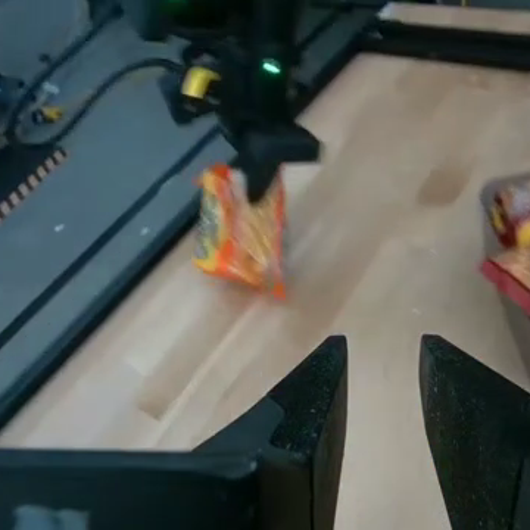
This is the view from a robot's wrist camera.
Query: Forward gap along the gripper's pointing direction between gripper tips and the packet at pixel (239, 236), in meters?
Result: 0.387
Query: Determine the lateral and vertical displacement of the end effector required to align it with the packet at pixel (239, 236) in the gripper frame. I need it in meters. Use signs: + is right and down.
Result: [-0.115, 0.083]
